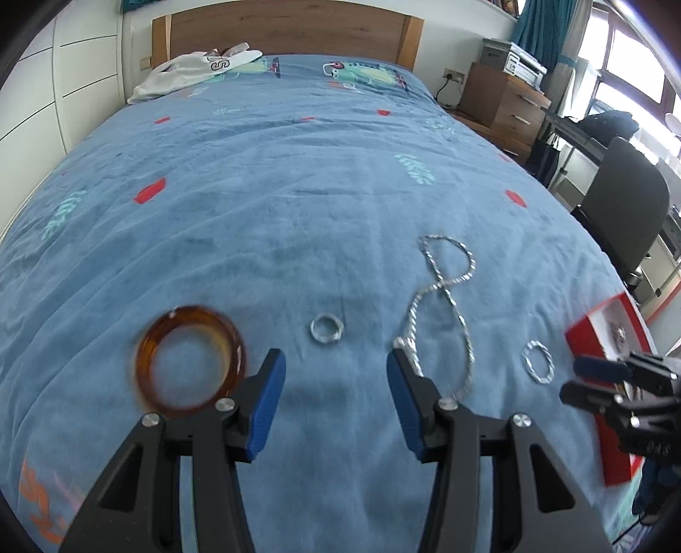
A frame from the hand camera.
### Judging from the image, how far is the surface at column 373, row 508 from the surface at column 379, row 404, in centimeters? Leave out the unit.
6

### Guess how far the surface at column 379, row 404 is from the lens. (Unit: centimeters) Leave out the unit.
14

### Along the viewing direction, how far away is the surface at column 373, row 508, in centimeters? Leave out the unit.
10

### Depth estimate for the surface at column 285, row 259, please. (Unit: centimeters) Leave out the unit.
19

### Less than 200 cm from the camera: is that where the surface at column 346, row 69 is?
Yes

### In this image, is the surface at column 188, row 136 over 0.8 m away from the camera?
No

